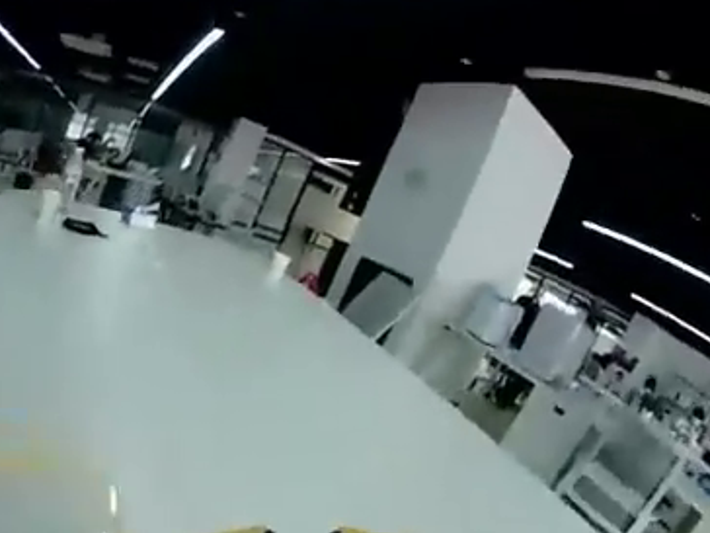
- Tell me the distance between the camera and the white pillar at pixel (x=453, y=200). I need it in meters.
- Around 3.0 m
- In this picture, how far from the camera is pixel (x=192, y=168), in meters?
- Around 6.4 m
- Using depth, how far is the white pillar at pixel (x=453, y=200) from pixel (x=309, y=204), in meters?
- Around 4.2 m
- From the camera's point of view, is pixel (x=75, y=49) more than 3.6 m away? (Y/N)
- Y
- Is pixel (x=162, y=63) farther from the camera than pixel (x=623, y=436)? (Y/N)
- Y
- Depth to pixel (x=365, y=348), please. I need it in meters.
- Around 1.1 m
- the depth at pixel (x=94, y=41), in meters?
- Around 4.5 m
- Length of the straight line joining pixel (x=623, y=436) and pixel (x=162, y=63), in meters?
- Around 6.7 m
